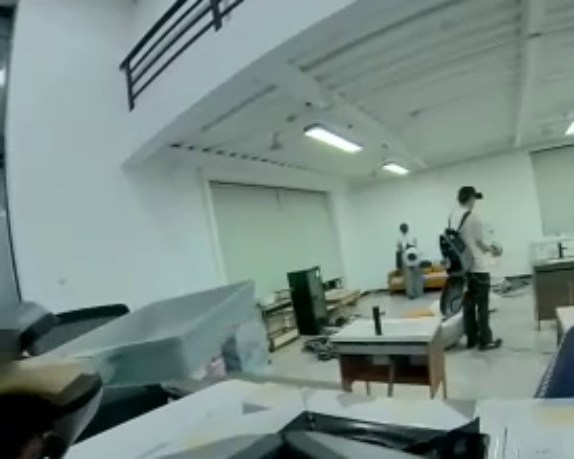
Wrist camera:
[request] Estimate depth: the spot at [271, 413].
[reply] Approx. 0.512 m.
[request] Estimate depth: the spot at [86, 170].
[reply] Approx. 3.029 m.
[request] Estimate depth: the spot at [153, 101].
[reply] Approx. 2.909 m.
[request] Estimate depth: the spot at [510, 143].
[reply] Approx. 5.008 m.
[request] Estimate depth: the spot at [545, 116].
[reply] Approx. 3.931 m.
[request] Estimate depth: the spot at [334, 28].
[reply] Approx. 1.881 m.
